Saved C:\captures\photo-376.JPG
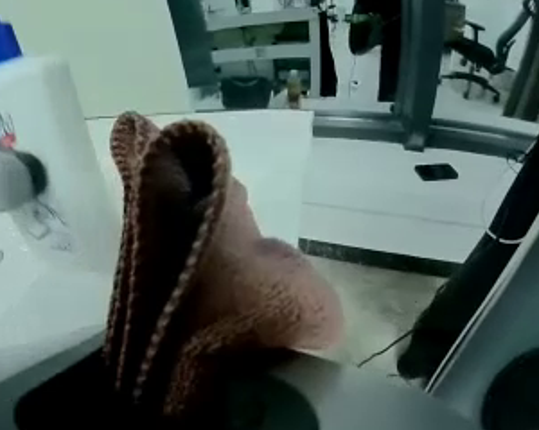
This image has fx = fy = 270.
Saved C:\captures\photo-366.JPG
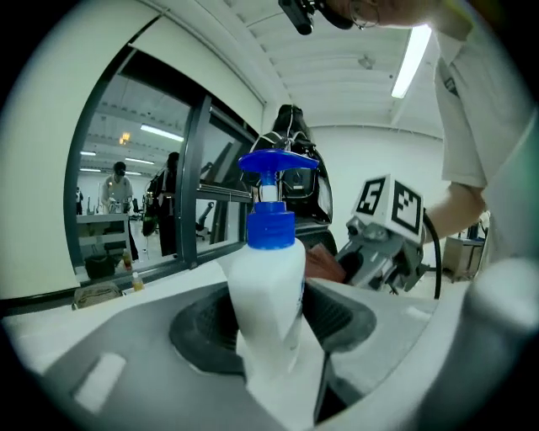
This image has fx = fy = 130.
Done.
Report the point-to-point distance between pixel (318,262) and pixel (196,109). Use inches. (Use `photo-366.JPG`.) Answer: 56.8
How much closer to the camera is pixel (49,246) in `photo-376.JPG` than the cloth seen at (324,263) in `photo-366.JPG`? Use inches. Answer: 2.4
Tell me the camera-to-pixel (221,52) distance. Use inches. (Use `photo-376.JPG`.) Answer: 70.2
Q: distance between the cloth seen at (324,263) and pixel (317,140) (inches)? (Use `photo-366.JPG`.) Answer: 108.4
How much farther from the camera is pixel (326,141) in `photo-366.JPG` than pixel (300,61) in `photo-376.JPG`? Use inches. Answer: 14.5
